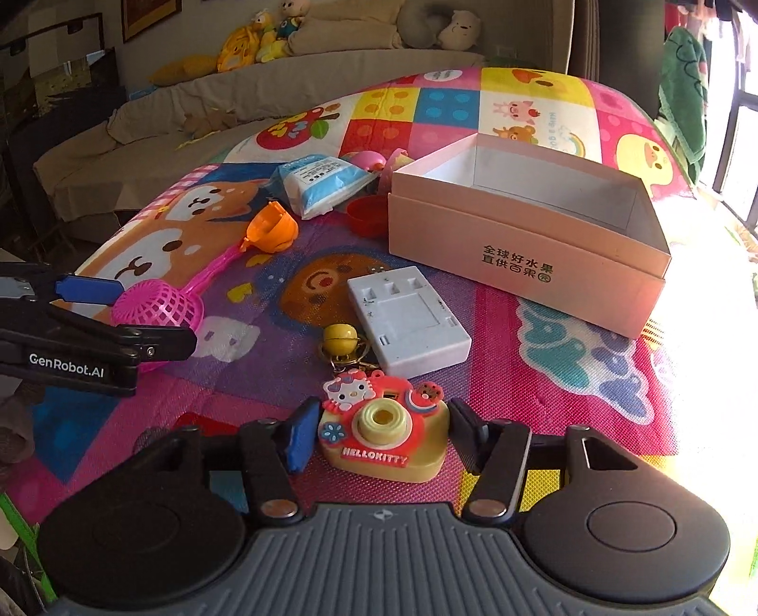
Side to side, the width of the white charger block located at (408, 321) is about 5.0cm.
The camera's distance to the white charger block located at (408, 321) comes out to 19.3cm.
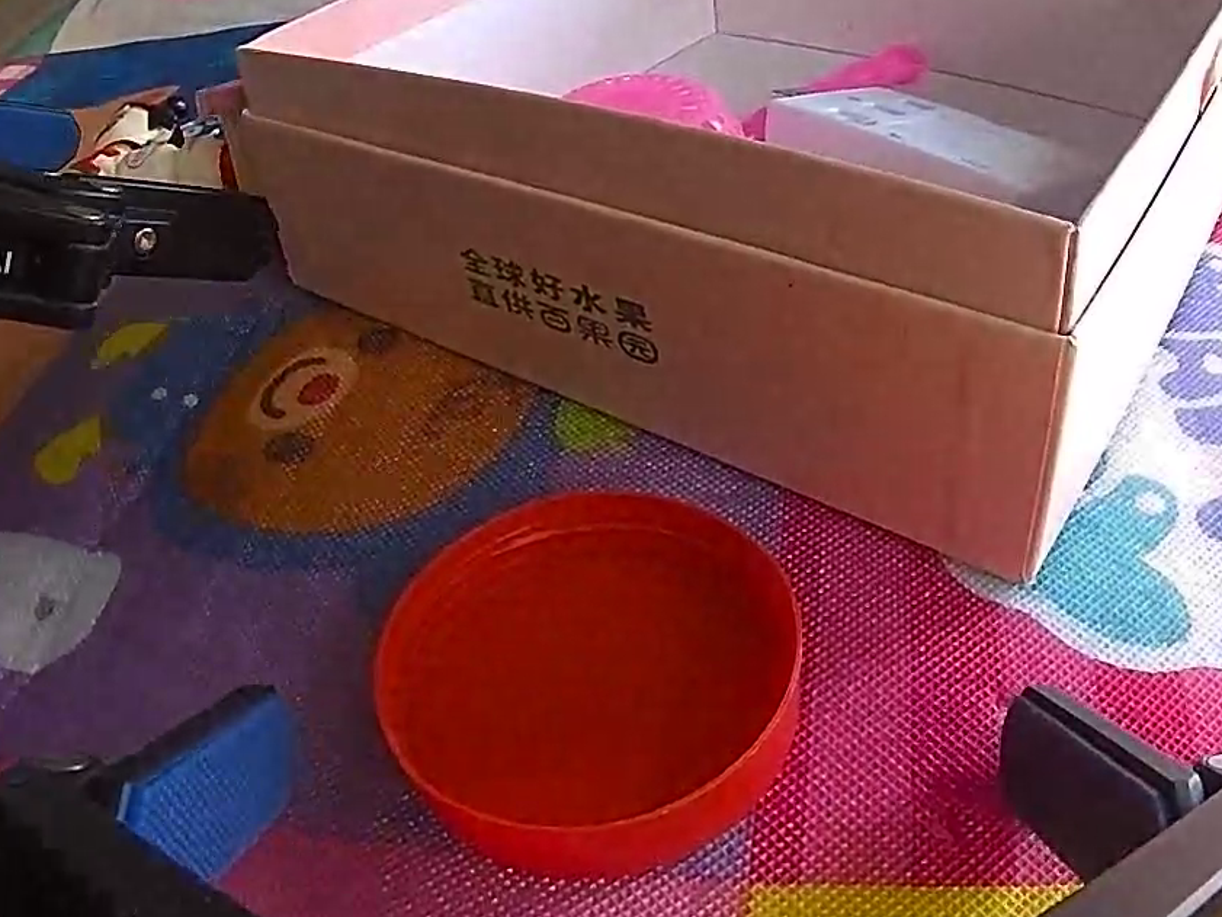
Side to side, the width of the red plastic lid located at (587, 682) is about 6.4cm.
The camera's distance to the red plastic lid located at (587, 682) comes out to 16.4cm.
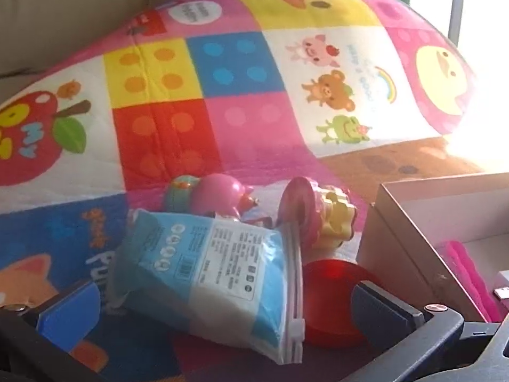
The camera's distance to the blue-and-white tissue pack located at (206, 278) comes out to 20.9cm.
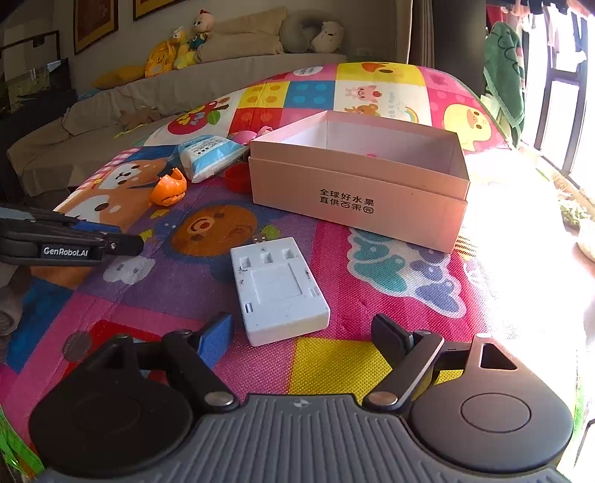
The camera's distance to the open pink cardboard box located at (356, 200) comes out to 22.7cm.
